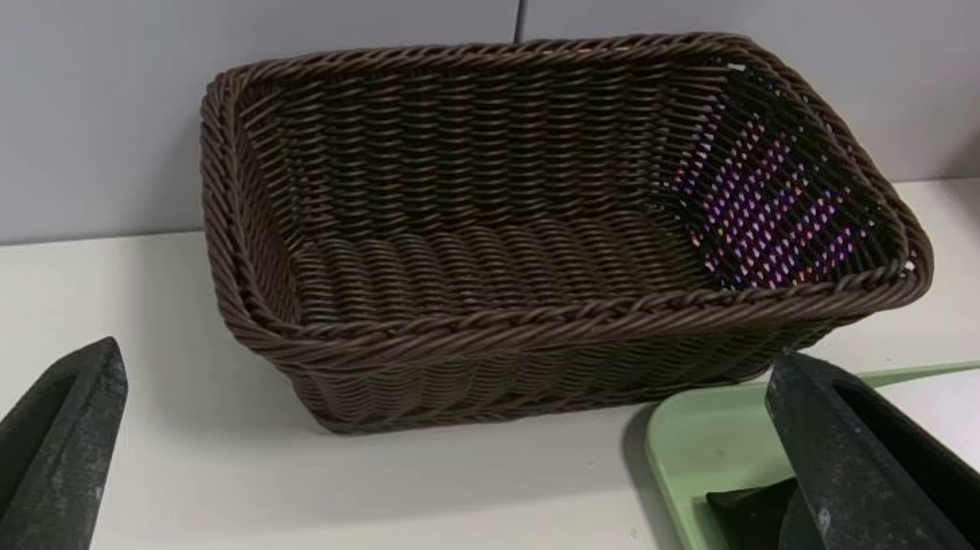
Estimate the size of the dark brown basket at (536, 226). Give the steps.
Physical size ~ 29.6 cm
Edges: (211, 255), (893, 191)
Size in pixels = sqrt((893 - 211)**2 + (255 - 191)**2) = 685 px
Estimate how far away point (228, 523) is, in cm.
38.4
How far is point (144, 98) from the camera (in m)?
0.45
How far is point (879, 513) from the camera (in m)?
0.10
